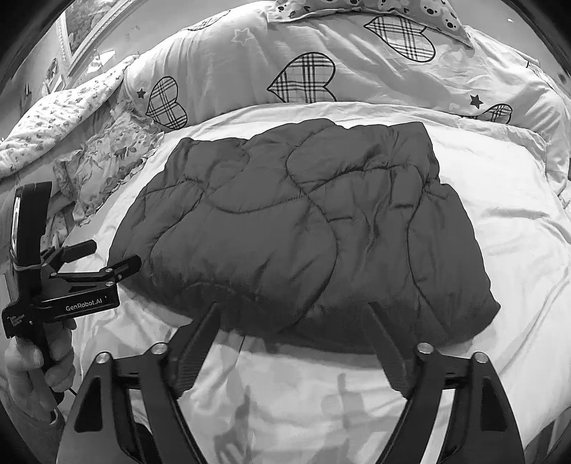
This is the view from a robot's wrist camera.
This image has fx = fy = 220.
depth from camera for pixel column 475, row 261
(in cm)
13.1
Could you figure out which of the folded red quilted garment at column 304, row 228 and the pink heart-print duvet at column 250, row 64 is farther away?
pink heart-print duvet
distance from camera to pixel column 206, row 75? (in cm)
44.7
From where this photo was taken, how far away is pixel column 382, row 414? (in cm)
13.3
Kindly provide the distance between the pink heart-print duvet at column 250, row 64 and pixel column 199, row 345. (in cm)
60.9
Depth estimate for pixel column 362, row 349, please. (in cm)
16.3
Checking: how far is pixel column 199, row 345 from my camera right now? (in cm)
8.1
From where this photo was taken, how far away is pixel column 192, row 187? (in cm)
26.2
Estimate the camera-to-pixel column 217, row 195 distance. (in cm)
23.2
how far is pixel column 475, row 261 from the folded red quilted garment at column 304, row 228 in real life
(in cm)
15.0
